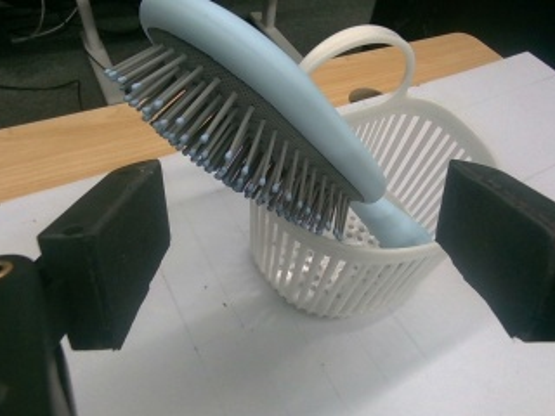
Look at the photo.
How far does point column 300, row 191 lie from the point of view of this shot? [cm] Round it. Say it as you would aloud.
Thirteen centimetres
From the camera, how far is point column 547, row 175? [cm] Round it. Say it as you would aloud.
Thirty-five centimetres
I'm wondering how far point column 300, row 191 is from point column 66, row 278. [cm] Round it. Say it as you would aloud.
Eight centimetres
